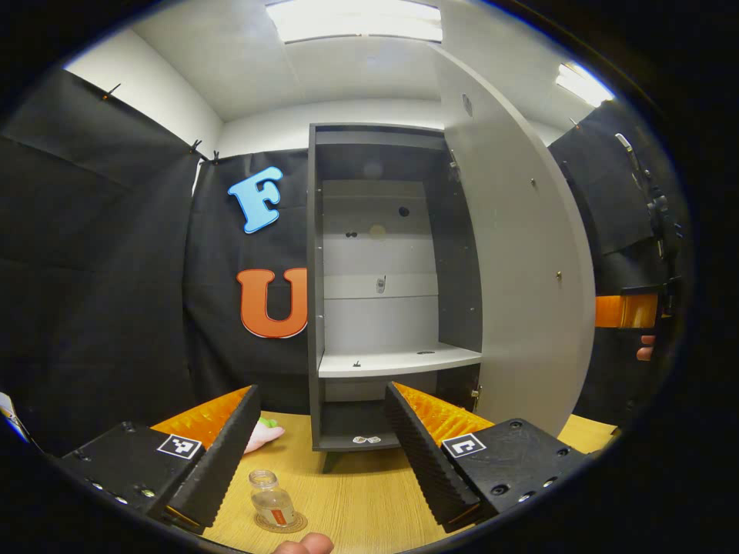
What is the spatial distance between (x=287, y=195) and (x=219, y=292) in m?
0.559

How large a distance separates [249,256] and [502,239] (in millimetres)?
876

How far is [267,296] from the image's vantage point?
0.859 meters

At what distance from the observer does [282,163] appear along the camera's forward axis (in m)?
1.026

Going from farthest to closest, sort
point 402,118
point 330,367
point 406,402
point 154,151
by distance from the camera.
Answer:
point 402,118 > point 154,151 > point 330,367 > point 406,402

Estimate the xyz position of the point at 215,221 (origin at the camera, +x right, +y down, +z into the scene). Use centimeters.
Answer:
(-65.9, -28.3, 89.6)

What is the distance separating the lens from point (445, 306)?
69.2 cm

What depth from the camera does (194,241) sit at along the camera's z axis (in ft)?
2.725

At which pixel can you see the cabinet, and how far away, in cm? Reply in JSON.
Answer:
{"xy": [316, 308], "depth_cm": 43.0}

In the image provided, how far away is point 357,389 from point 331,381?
83 millimetres

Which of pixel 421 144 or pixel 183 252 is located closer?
pixel 421 144

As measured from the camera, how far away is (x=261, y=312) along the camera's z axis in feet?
2.764

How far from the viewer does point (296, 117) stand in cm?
159.3

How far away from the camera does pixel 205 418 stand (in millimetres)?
78

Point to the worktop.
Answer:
(361, 492)

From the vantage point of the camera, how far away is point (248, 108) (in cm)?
155.6

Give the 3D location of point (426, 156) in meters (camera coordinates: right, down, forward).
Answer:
(0.173, -0.374, 0.599)

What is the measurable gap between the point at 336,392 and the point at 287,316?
1.208 feet

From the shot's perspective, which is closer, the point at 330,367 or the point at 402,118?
the point at 330,367
